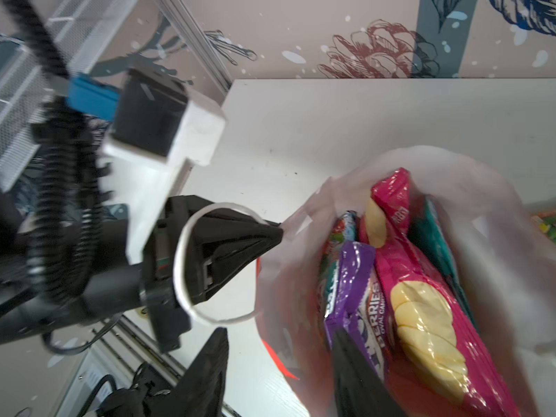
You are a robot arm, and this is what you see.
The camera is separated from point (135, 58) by twenty-two inches.
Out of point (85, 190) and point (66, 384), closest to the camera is point (85, 190).
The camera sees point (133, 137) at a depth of four inches.
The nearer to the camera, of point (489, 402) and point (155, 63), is point (489, 402).
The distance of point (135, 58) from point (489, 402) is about thirty-one inches.
